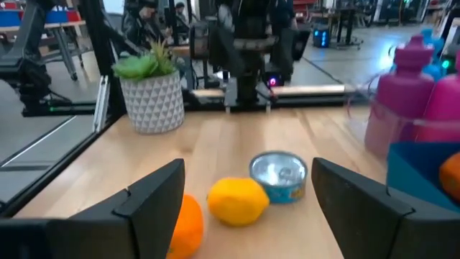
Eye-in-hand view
which is further from the gripper's fingertips, the tin can at (x=278, y=170) or the blue bin at (x=415, y=159)? give the object's name. the blue bin
Toward the blue bin at (x=415, y=159): must the fruit at (x=238, y=201) shift left or right in the frame? right
If someone slid the blue bin at (x=415, y=159) over to the fruit at (x=238, y=201), would it travel up or down in the frame? down
